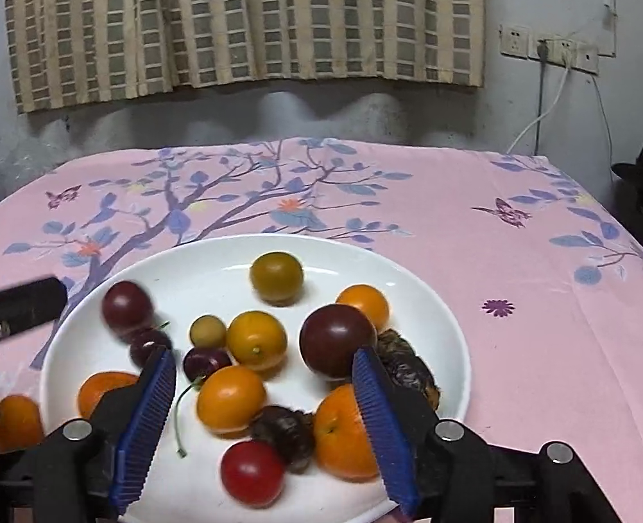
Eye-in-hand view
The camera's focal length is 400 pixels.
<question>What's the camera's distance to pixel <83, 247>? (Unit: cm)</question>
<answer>37.4</answer>
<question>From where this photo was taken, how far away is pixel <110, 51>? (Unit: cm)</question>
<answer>81.7</answer>
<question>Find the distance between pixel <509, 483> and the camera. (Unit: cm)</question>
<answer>6.9</answer>
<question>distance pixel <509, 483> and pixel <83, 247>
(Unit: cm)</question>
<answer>43.3</answer>
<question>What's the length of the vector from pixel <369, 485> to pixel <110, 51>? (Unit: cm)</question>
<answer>108.3</answer>
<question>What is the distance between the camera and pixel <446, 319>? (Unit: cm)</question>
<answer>24.2</answer>
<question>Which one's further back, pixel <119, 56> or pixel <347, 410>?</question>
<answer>pixel <119, 56></answer>
